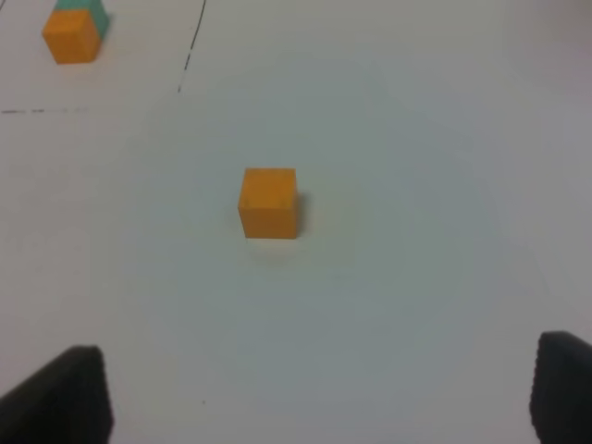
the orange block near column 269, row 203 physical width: 4.6 centimetres
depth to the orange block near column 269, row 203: 41.0 centimetres
